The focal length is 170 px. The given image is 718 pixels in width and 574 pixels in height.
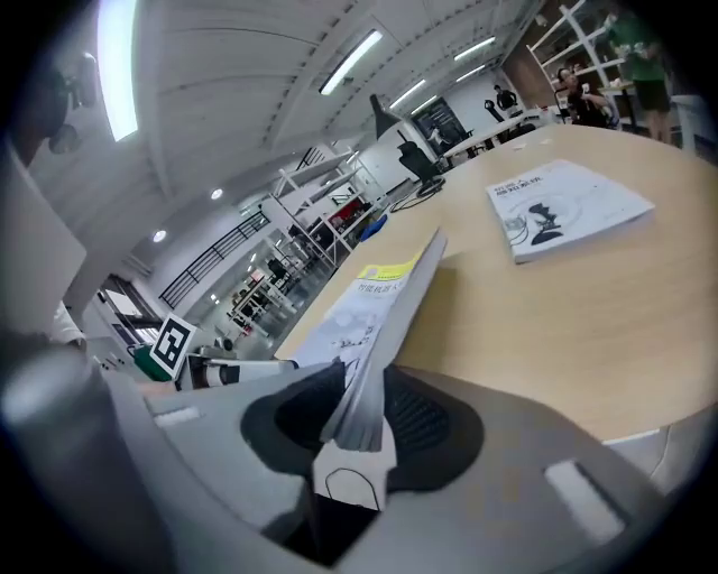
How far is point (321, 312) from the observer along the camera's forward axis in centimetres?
44.8

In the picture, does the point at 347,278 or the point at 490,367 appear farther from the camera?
the point at 347,278

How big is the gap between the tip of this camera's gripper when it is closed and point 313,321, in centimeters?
35.7

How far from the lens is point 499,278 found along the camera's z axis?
5.97 inches

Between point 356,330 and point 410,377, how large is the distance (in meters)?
0.167

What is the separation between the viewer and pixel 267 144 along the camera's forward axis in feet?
7.473

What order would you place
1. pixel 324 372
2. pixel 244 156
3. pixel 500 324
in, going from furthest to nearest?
pixel 244 156
pixel 500 324
pixel 324 372

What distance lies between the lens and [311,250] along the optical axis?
5.446 m

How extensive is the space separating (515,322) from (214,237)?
9073 millimetres

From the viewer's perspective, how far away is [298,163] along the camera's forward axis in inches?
260.03

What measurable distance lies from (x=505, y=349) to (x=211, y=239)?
9.035m

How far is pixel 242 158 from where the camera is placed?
6.854 ft

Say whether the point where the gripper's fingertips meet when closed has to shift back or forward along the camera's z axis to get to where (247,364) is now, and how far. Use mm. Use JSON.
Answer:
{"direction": "forward", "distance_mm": 45}

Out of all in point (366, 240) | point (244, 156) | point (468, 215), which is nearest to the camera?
point (468, 215)

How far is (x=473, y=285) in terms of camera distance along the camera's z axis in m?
0.172

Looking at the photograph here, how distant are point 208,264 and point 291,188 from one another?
20.249 ft

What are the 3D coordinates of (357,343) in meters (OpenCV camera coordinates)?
(-0.008, 0.083, 0.222)

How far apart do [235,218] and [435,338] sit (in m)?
9.474

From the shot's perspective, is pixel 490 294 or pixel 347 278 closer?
pixel 490 294

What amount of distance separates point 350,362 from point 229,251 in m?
8.685

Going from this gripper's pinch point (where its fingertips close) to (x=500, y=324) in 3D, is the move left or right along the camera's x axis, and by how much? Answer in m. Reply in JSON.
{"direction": "right", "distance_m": 0.124}

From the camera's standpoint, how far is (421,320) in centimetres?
19.2

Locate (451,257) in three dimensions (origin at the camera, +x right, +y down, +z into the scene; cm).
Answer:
(13.6, -3.9, 24.3)

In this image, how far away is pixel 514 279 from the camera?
137 mm

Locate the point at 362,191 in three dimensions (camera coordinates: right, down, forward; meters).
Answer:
(0.000, -1.854, 3.203)

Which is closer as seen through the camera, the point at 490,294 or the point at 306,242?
the point at 490,294

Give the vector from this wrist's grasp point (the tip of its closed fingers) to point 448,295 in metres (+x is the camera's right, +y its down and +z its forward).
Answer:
(0.109, -0.038, 0.084)
